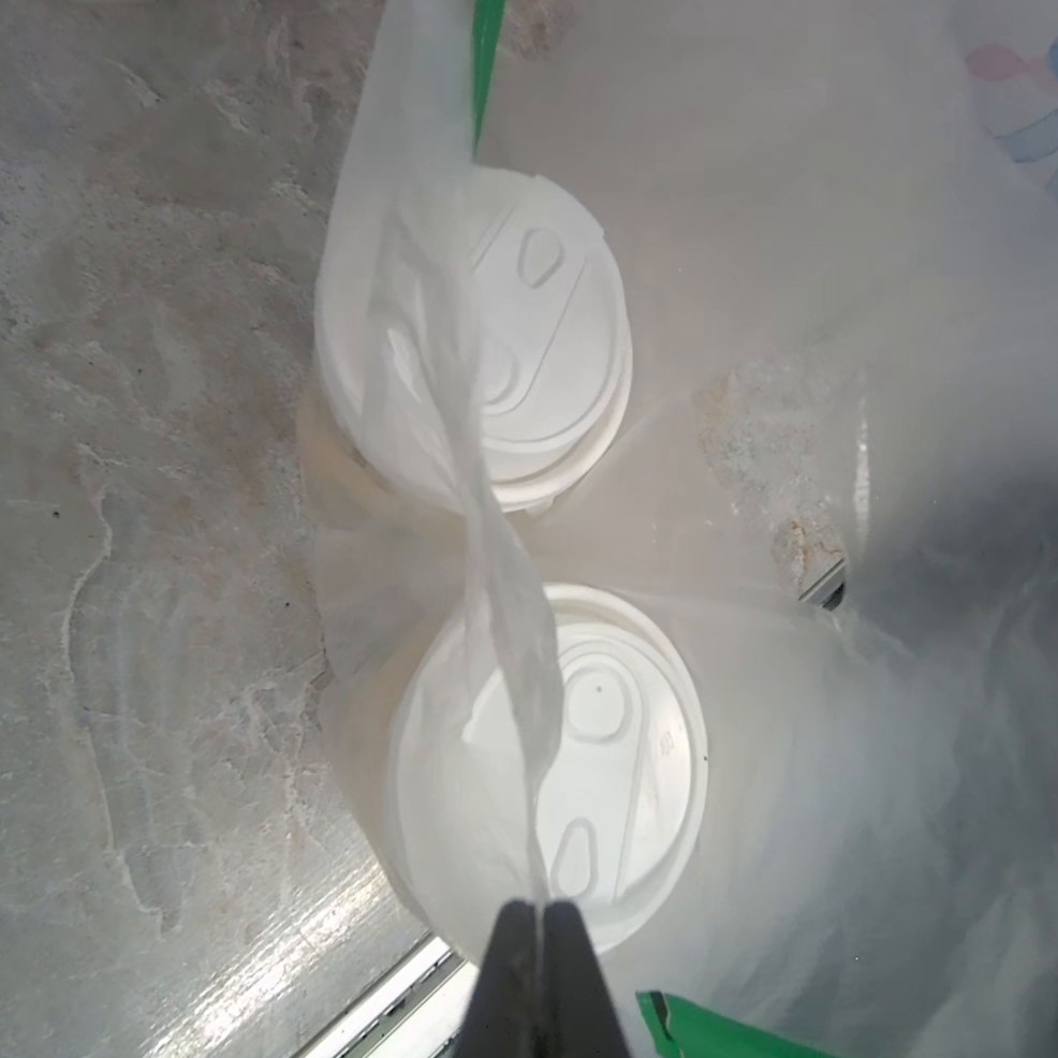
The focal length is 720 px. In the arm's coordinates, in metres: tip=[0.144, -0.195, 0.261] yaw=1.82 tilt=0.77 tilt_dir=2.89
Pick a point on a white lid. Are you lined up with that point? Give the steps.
White lid: pixel (619, 792)
Going straight down, the gripper lands at: (312, 745)
Error right in the image ≈ 0.050 m
Error up in the image ≈ 0.004 m
Image right, in the arm's axes = (cos(yaw), sin(yaw)) = (cos(1.82), sin(1.82)) = (-0.247, 0.969)
Image up, in the arm's axes = (-sin(yaw), cos(yaw)) = (-0.969, -0.247)
Move = error right × image right + error up × image up = 0.050 × (-0.247, 0.969) + 0.004 × (-0.969, -0.247) = (-0.016, 0.047) m
Goal = tip + move = (0.144, -0.195) + (-0.016, 0.047) = (0.128, -0.148) m
Length of the move = √((-0.016)² + 0.047²) = 0.050 m
Lined up (within 0.02 m)? 0.050 ≥ 0.02, so no
